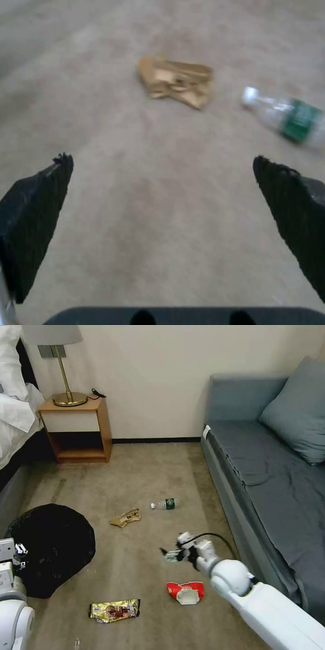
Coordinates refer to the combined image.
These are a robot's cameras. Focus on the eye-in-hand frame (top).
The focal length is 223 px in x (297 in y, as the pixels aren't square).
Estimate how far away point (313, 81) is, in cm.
60.4
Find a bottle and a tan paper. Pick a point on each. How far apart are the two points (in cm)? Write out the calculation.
Bottle: pixel (291, 119), depth ≈ 46.7 cm
Tan paper: pixel (176, 82), depth ≈ 50.8 cm
Gap across the image ≈ 24.6 cm
Depth gap = 50.8 − 46.7 = 4.1 cm
Total distance = √(gap across the image² + depth gap²) = √(24.6² + 4.1²) = 24.9 cm
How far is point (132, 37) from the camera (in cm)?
63.4
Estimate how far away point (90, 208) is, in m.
0.377
